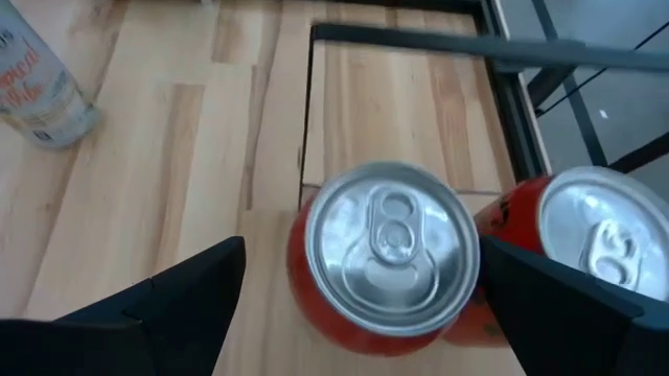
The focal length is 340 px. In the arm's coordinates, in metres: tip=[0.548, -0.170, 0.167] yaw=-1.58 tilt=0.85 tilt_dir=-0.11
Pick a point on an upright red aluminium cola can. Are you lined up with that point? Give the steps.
Upright red aluminium cola can: pixel (386, 260)
Where the gripper would land if it went straight down: (364, 247)
Error right in the image ≈ 0.004 m
Error up in the image ≈ -0.007 m
Image right, in the arm's axes = (cos(yaw), sin(yaw)) = (cos(-1.58), sin(-1.58)) = (-0.009, -1.000)
Image up, in the arm's axes = (-sin(yaw), cos(yaw)) = (1.000, -0.009)
Move = error right · image right + error up · image up = 0.004 · (-0.009, -1.000) + (-0.007) · (1.000, -0.009) = (-0.007, -0.004) m
New position = tip + move = (0.548, -0.170) + (-0.007, -0.004) = (0.541, -0.174) m
Length of the move = √((-0.007)² + (-0.004)²) = 0.008 m
Lined up (within 0.02 m)? 0.008 < 0.02, so yes
